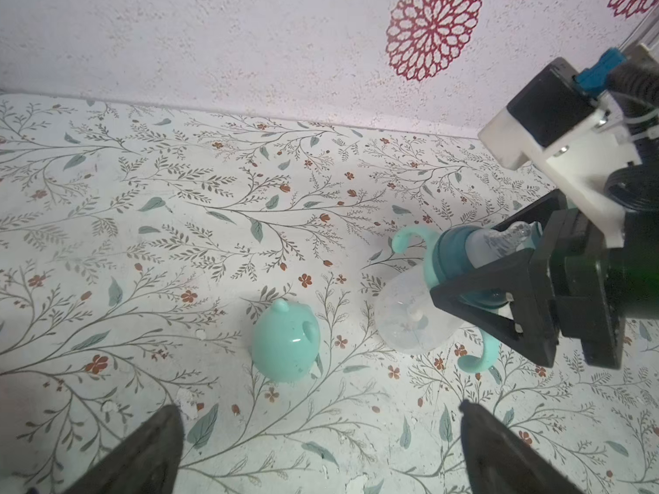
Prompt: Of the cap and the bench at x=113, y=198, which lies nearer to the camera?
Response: The cap

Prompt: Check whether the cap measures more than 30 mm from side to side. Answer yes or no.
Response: Yes

